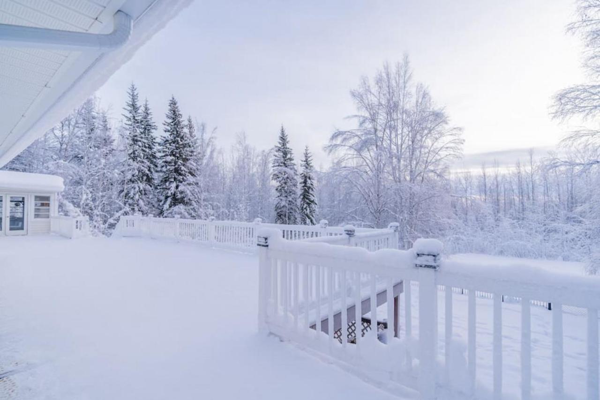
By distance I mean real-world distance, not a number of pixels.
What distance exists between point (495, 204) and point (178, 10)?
1060 inches

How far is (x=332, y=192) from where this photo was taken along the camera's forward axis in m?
20.8

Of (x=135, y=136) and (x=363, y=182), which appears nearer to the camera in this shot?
(x=363, y=182)

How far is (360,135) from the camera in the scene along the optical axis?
1389 centimetres

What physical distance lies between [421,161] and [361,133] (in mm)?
3074

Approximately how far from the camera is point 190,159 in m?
19.8

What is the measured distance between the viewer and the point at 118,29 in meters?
1.93

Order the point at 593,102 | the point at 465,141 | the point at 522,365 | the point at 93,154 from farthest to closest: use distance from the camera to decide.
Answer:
the point at 93,154
the point at 465,141
the point at 593,102
the point at 522,365

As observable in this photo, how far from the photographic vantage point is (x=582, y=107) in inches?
290

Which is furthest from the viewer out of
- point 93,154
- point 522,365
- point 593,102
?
point 93,154

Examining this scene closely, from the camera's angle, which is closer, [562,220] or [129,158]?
[562,220]

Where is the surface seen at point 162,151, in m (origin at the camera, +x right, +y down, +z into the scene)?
(-9.71, -3.44, 20.27)

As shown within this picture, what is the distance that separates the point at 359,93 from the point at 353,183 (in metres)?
4.46

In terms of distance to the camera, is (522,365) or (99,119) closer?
(522,365)

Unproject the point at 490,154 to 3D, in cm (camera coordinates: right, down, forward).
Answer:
(1642, -394, 2466)

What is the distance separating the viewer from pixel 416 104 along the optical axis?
44.5ft

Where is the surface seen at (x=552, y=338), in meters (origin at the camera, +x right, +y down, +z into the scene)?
(1.33, 0.73, 1.50)

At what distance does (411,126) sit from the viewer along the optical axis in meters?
13.4

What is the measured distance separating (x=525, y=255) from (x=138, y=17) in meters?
17.3

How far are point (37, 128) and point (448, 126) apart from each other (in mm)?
14003

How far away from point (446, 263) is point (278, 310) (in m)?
1.78

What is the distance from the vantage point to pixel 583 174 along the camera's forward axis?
7480 mm

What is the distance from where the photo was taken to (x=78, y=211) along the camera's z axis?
1521 centimetres
